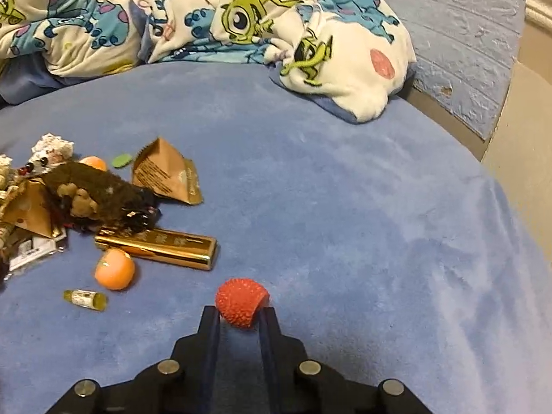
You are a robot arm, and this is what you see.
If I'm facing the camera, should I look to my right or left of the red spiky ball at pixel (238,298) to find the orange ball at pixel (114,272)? right
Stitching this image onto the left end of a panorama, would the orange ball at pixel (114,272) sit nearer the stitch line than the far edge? no
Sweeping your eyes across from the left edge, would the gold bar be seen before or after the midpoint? before
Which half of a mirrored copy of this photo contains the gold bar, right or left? right
